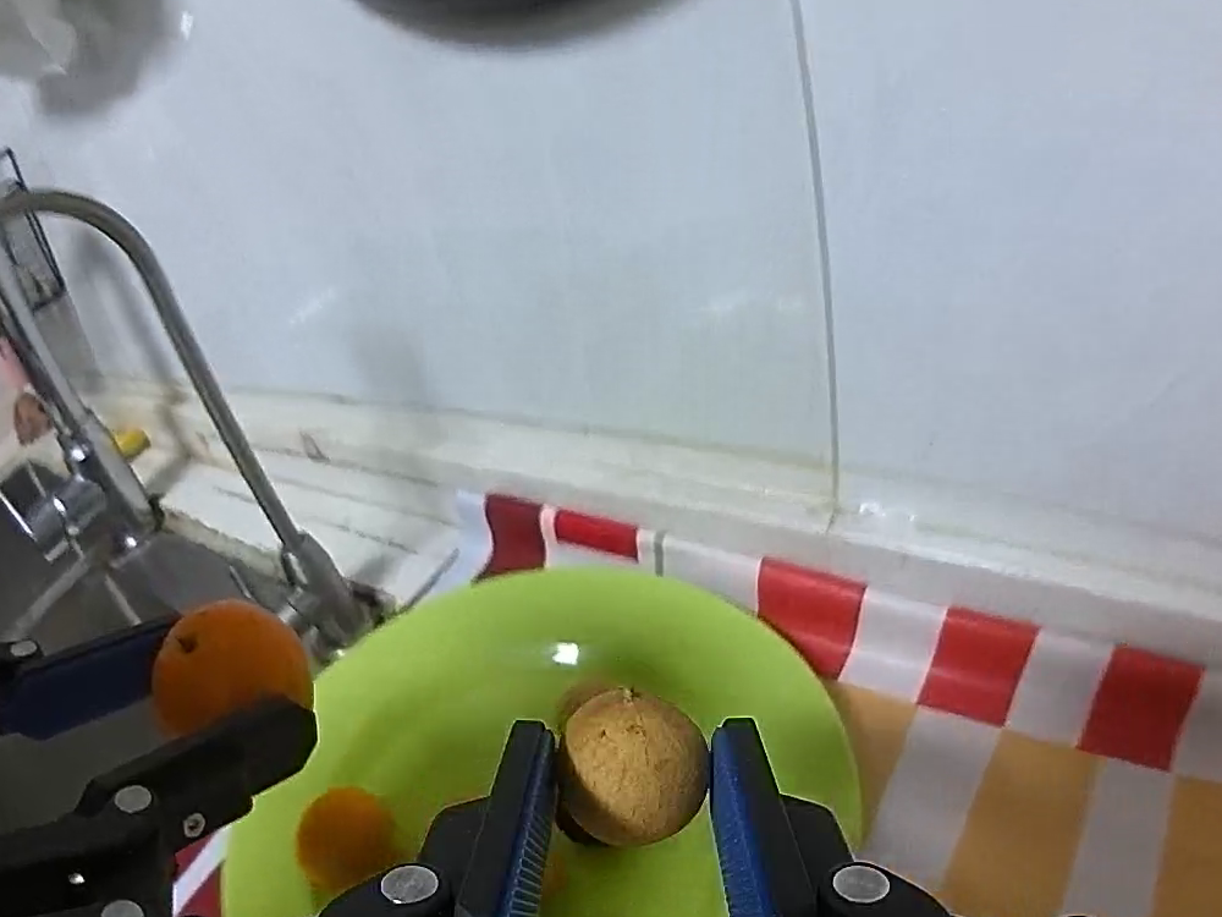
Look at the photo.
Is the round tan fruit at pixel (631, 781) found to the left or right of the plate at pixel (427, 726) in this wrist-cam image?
Right.
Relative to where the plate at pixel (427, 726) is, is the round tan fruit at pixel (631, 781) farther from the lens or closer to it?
Closer.
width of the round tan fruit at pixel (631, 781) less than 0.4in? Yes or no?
No.
